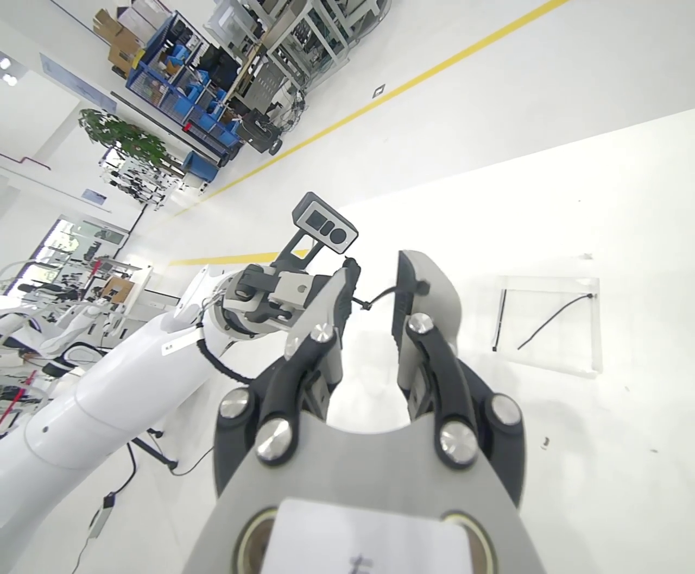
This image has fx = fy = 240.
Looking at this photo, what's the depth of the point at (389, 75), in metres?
Roughly 2.270 m from the viewpoint.
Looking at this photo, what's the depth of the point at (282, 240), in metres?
Roughly 2.250 m from the viewpoint.
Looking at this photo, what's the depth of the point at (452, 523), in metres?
Roughly 0.047 m from the viewpoint.
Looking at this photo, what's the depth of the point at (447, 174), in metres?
Roughly 1.408 m from the viewpoint.
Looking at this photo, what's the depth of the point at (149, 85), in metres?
Roughly 3.618 m from the viewpoint.
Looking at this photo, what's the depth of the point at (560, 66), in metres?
Roughly 1.265 m from the viewpoint.
